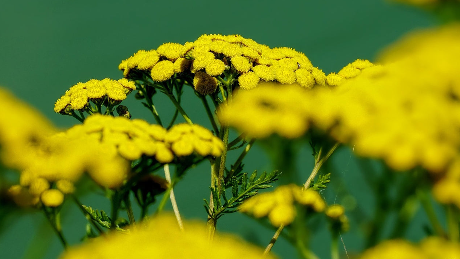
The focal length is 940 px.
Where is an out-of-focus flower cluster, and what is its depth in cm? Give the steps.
Position in the image: (102, 154)
Edges: (12, 188), (209, 131)
Size in pixels = √((209 − 12)² + (188 − 131)²) = 205 px
Real size ≈ 8.0 cm
Distance from the camera = focal length × real size ÷ size in pixels = 940 × 8.0 ÷ 205 = 36.7 cm
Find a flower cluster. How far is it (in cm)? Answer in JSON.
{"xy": [389, 101], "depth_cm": 32.6}
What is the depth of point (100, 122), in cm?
38.0
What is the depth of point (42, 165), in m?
0.358
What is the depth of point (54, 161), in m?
0.357
